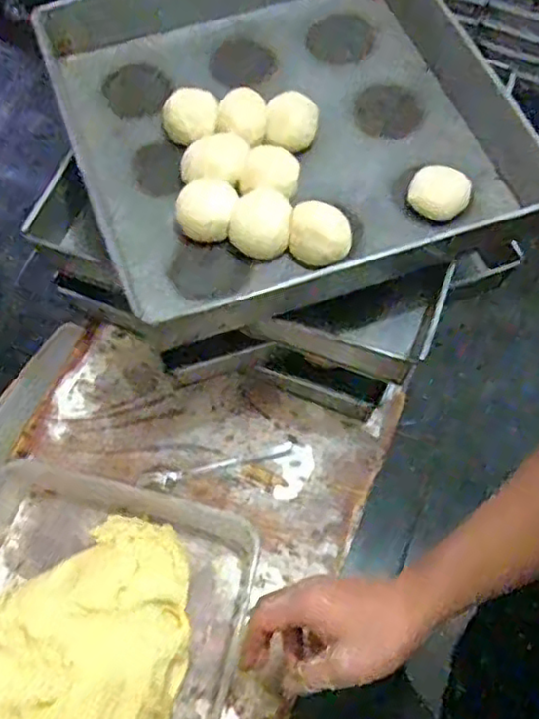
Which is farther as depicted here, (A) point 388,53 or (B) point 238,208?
(A) point 388,53

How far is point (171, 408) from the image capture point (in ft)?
2.53

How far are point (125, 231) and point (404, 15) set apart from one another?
0.45 meters

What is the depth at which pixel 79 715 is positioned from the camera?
0.53 metres

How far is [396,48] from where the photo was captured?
0.77 meters

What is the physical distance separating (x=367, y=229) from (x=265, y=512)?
1.063 ft

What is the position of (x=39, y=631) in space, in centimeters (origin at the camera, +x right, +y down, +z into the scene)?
(-20.4, 24.1, 56.3)

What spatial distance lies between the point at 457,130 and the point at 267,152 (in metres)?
0.22

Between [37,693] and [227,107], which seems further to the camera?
[227,107]

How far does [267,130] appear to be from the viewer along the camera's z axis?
0.67 m

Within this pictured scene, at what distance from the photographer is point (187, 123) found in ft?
2.24

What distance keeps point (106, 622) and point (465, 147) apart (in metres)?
0.59

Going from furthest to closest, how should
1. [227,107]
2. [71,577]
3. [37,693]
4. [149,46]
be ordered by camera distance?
[149,46] → [227,107] → [71,577] → [37,693]

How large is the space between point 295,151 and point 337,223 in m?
0.12

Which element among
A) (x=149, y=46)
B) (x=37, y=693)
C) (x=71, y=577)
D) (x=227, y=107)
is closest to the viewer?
(x=37, y=693)

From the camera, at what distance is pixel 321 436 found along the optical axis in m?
0.76

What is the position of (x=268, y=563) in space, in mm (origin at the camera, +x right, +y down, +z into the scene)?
(-1, 220, 690)

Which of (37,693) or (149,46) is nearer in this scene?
(37,693)

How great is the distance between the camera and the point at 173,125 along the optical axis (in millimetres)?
684

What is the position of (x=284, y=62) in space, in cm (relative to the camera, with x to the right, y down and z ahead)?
(1.7, -34.5, 77.1)

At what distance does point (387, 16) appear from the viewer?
795mm

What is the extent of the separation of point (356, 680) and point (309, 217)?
0.40m

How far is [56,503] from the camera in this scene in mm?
715
